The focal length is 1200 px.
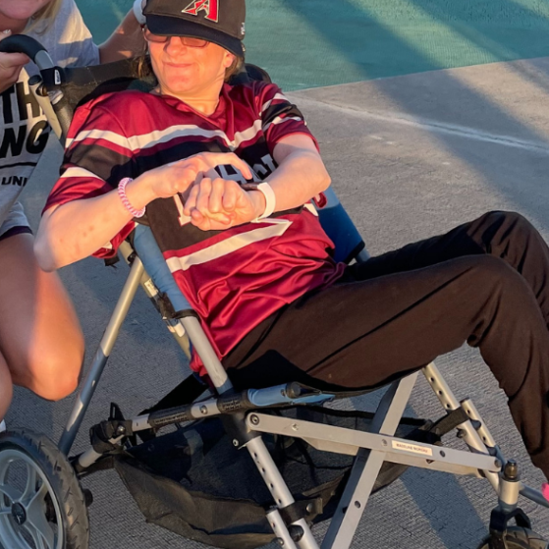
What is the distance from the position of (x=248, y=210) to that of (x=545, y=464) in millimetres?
814

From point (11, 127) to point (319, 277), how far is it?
44.7 inches

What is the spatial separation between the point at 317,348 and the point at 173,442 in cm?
61

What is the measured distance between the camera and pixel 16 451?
297cm

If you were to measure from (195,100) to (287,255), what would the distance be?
0.46m

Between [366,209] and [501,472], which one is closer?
[501,472]

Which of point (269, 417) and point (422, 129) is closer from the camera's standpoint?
point (269, 417)

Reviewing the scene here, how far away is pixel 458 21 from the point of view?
7.84 meters

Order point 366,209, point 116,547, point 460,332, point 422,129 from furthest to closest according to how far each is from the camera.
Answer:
point 422,129 → point 366,209 → point 116,547 → point 460,332

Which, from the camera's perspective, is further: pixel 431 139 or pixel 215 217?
pixel 431 139

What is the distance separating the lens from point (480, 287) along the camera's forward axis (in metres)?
2.46

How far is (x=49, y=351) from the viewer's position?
3.45 meters

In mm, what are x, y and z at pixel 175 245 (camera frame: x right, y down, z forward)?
(-228, -68, 2745)

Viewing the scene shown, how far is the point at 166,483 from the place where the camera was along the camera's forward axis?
274cm

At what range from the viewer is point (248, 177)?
2.69m

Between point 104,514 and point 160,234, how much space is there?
954 mm

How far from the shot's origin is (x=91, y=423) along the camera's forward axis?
3730 mm

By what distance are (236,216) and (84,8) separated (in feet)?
18.4

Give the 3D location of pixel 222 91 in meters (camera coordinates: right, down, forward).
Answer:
(-0.13, -0.47, 3.07)

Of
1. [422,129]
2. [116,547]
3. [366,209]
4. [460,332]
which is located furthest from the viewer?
[422,129]

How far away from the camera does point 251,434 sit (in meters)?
2.59

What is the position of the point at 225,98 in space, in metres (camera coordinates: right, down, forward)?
(-0.13, -0.45, 3.05)

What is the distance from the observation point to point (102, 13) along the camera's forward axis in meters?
7.71
